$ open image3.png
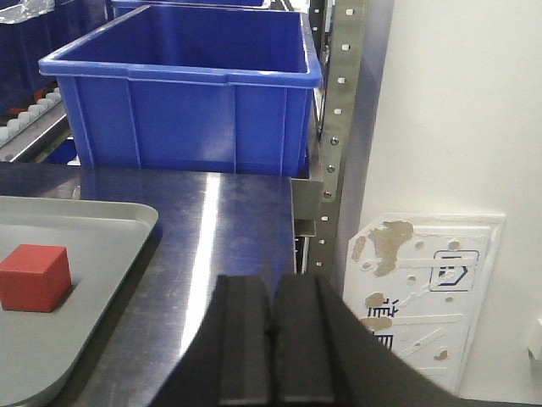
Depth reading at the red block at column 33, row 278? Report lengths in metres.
Maybe 0.301 meters.

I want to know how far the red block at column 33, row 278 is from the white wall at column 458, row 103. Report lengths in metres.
They're about 0.728 meters apart.

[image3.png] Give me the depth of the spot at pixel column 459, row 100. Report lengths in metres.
About 0.771 meters from the camera.

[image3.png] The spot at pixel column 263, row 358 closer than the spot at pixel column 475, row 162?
yep

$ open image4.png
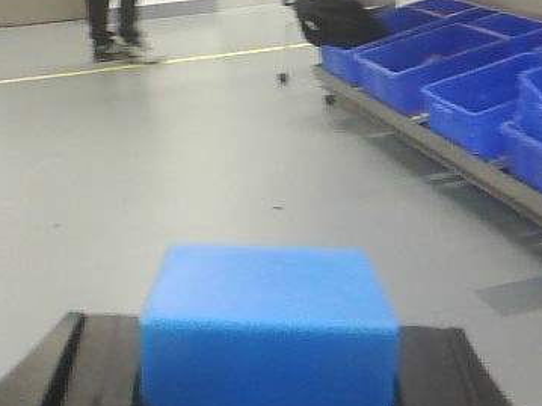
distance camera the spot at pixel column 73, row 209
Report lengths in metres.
It's about 2.513 meters away.

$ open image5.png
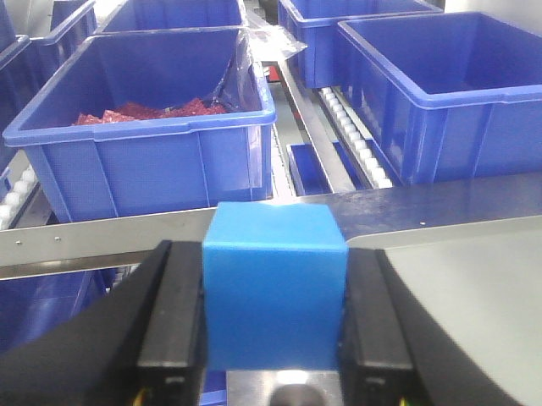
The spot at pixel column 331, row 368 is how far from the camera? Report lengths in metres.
Roughly 0.111 meters from the viewpoint.

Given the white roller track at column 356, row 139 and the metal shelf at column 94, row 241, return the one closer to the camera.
Going with the metal shelf.

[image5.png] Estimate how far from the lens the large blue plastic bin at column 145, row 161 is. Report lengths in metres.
Somewhere near 0.561 meters.

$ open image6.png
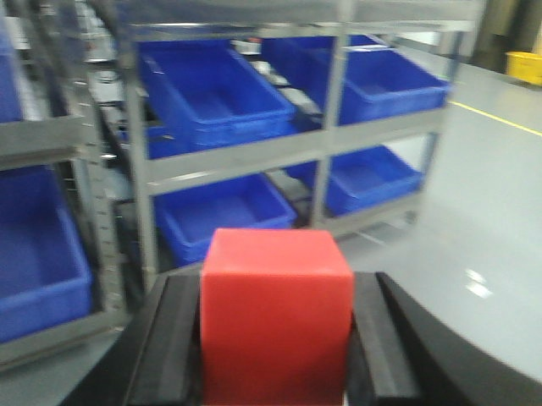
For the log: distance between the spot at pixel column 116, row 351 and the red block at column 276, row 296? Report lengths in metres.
My estimate is 0.032 meters.

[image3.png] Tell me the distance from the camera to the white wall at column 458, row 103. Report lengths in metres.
It's about 0.772 meters away.

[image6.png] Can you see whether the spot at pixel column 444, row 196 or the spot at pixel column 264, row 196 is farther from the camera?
It would be the spot at pixel column 444, row 196.

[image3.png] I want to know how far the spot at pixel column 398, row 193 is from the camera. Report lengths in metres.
Roughly 0.836 meters.

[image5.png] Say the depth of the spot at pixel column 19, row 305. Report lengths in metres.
Approximately 1.083 meters.

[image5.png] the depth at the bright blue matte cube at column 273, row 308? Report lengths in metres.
The camera is 0.104 meters from the bright blue matte cube at column 273, row 308.

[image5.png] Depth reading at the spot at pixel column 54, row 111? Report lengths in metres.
Its depth is about 0.641 meters.

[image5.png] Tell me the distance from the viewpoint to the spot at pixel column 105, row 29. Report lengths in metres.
Estimated at 0.953 meters.

